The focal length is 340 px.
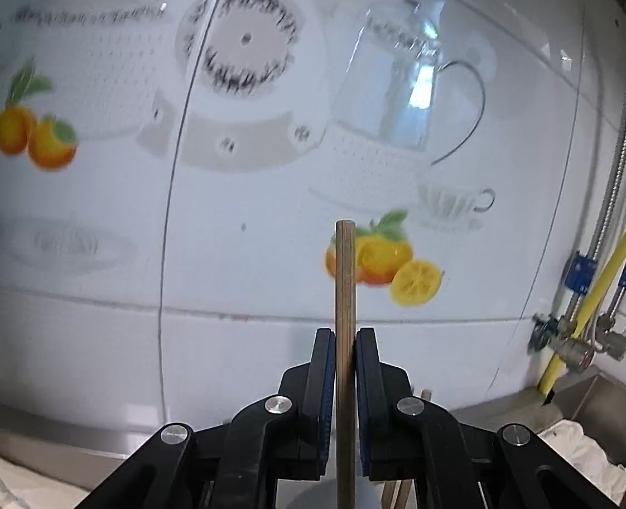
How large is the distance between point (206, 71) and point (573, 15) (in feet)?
1.181

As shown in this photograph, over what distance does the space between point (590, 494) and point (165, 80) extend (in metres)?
0.224

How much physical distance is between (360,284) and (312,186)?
0.075 m

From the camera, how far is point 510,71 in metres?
0.212

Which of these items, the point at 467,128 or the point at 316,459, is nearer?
the point at 316,459

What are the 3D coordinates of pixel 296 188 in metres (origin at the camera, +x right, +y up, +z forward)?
(-0.010, 0.038, 0.196)

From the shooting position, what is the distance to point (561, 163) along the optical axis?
259 millimetres

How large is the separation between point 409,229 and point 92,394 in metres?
0.257

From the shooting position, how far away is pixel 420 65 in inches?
7.53

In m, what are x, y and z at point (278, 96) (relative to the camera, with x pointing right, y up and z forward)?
(-0.021, 0.086, 0.175)

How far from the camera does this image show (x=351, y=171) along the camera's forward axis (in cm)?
20.3

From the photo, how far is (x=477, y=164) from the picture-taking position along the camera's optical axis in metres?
0.229

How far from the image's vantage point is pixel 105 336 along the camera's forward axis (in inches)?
7.38

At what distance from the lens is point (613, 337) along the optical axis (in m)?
0.315

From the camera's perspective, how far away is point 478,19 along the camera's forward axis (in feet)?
0.624

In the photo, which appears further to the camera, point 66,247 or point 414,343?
point 414,343

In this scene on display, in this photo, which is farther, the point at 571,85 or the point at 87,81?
the point at 571,85

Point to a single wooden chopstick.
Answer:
(346,284)
